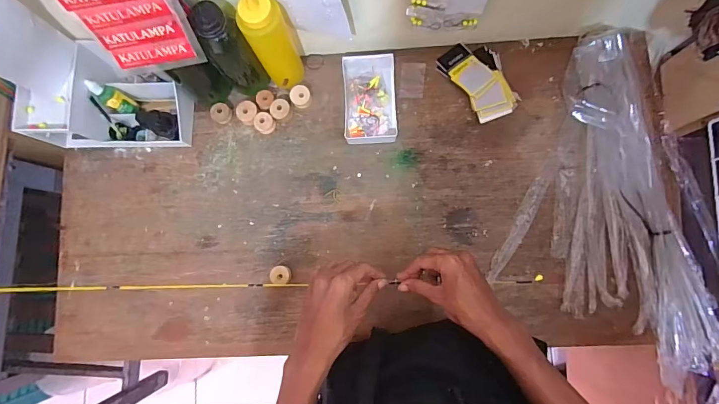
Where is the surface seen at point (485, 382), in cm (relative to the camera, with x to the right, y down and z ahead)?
(13.2, 19.1, 41.7)

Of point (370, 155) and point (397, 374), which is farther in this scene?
point (370, 155)

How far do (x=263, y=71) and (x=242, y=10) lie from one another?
0.134 meters

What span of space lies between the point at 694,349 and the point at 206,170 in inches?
30.34

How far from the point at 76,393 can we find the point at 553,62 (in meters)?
1.629

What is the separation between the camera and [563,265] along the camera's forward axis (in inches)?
23.76

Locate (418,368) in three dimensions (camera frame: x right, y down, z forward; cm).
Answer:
(6.8, 19.2, 45.4)

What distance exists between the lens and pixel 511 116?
0.639 metres

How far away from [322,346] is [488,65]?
492 millimetres

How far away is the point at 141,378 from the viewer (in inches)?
40.49

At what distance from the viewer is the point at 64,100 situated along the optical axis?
59.8 centimetres

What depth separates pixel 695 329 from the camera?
541 millimetres

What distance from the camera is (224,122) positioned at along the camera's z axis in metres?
0.663

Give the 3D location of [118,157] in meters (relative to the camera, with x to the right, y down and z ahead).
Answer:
(-0.413, -0.076, 0.673)

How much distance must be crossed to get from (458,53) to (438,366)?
1.594 feet

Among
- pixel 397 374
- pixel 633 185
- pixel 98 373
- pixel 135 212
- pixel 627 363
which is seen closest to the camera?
pixel 397 374

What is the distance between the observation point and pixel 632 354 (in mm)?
789

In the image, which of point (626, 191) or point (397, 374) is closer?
point (397, 374)

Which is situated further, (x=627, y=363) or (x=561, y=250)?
(x=627, y=363)

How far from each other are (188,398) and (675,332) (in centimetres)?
133.6

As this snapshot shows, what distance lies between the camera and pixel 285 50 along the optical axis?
23.25 inches

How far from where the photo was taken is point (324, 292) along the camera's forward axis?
1.510 ft

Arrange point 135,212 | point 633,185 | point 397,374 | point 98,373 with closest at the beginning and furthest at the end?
point 397,374 → point 633,185 → point 135,212 → point 98,373
